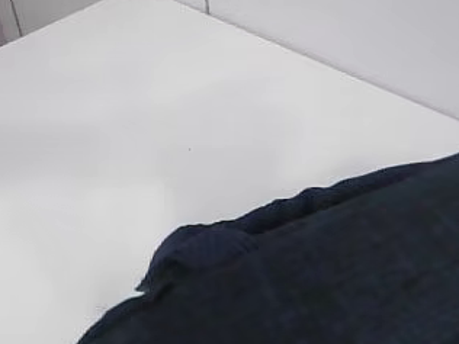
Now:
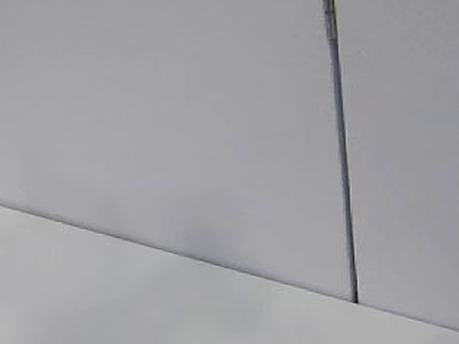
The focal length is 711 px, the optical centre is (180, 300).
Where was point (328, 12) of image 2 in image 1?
out of view
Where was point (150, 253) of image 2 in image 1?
[421, 112]
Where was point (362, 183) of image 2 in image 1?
out of view
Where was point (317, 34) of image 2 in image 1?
out of view
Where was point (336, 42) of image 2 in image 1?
out of view
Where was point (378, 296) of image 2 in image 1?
out of view
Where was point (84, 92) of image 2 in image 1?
out of view
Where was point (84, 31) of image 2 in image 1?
out of view
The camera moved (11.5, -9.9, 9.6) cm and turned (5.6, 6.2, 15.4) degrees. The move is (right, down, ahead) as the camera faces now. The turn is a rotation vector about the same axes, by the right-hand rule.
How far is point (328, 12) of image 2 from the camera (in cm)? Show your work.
Same point in image 1: out of view, so can't triangulate
Depth by eye ≈ 32.1 cm
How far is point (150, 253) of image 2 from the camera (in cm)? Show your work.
Same point in image 1: (421, 112)
Lens distortion: small
With the camera's turn undone = (421, 112) rotated by (-5.6, -6.2, -15.4) degrees = (288, 144)
Shift in x = 288 - 150 = 138 px
Pixels from centre = 288 - 180 = 108 px
Depth = (focal length × move right - pixels from centre × move ahead) / shift = (711 × 11.5 - 108 × 9.6) / 138 = (8176.5 - 1036.8) / 138 = 7139.7 / 138 = 51.7 cm
